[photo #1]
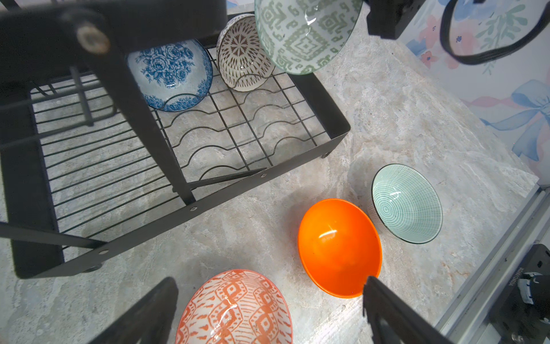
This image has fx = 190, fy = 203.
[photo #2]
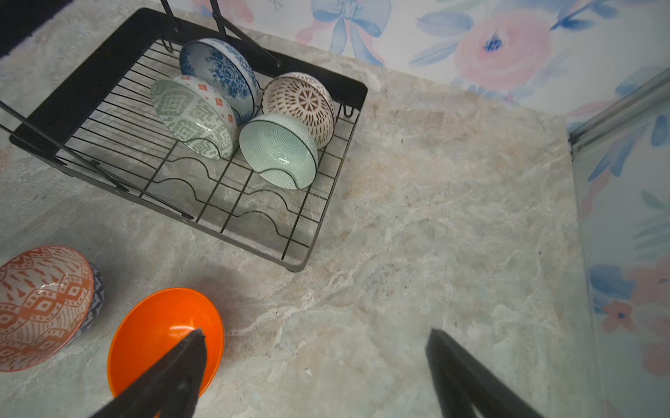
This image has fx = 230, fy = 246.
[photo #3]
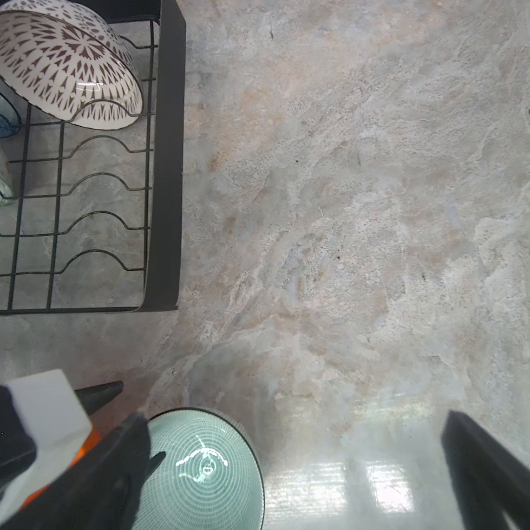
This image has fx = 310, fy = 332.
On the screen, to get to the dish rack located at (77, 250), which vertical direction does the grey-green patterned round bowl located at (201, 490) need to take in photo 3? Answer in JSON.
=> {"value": "up"}
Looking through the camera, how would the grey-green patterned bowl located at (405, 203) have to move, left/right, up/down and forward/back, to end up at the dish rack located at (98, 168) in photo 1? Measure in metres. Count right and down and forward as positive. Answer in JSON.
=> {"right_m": -0.480, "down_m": -0.053, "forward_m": -0.041}
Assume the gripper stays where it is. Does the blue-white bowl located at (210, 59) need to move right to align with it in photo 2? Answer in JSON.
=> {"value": true}
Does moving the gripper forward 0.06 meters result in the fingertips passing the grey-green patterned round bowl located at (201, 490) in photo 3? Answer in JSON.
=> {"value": false}
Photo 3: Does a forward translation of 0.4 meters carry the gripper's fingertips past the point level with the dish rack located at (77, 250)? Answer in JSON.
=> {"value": true}
